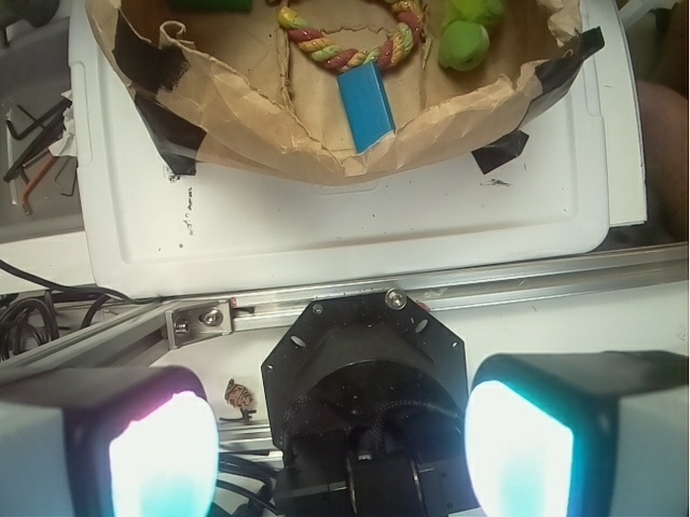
Operator: quick q: the green plush toy at [466, 32] farther from cam than the crumpled brown paper bag at [260, 123]? Yes or no?
Robot: yes
